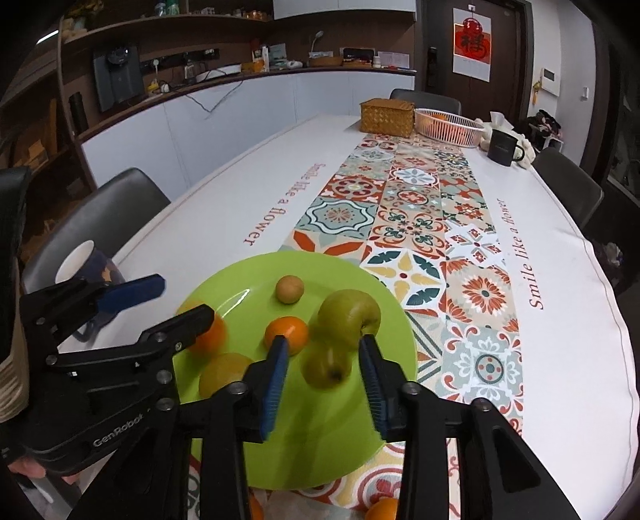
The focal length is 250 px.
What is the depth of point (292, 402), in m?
0.173
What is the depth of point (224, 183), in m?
0.460
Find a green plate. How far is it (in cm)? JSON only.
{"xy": [323, 437], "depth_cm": 14.6}
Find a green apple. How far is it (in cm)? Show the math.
Position in the image: (347, 315)
Endpoints: (328, 337), (370, 296)
Size in pixels = √((370 - 328)² + (337 - 296)²) = 59 px
Real size ≈ 4.4 cm
Depth = focal length × real size / size in pixels = 250 × 4.4 / 59 = 18.6 cm
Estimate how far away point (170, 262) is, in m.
0.301
